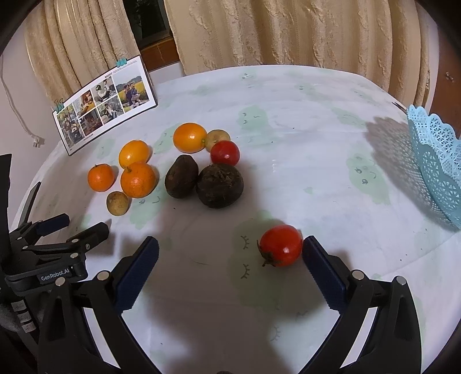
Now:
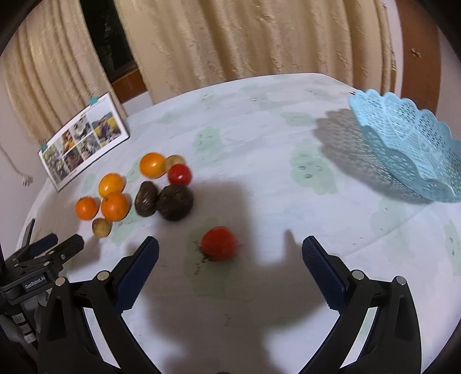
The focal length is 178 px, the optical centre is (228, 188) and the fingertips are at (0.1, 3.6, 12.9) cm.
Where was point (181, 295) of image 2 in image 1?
[222, 302]
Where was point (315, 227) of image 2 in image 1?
[373, 238]
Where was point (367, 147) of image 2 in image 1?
[412, 163]
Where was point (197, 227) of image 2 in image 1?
[246, 219]
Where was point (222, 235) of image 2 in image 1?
[290, 235]
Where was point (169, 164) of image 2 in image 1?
[213, 140]
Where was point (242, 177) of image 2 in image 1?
[298, 169]
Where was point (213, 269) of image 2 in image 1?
[266, 273]
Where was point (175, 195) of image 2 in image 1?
[225, 177]
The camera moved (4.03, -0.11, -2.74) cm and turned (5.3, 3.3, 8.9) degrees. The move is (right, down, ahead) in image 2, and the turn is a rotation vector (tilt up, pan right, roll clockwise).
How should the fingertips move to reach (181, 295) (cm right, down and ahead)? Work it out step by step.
Same point in image 1: (222, 302)
Lens distortion: too large to triangulate
Depth ≈ 12.0 cm
Right of the camera ≈ -3.8 cm
Down from the camera ≈ 8.5 cm
Offset = (right, down, depth) − fingertips = (-3.8, 8.5, 12.0) − (0.1, 3.6, 12.9) = (-3.9, 4.9, -0.9) cm
Between the fingers? no
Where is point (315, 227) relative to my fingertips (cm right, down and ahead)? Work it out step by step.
Same point in image 1: (373, 238)
Lens distortion: too large to triangulate
Depth ≈ 13.3 cm
Right of the camera ≈ 7.3 cm
Down from the camera ≈ 3.2 cm
Offset = (right, down, depth) − fingertips = (7.3, 3.2, 13.3) − (0.1, 3.6, 12.9) = (7.2, -0.4, 0.4) cm
Between the fingers? no
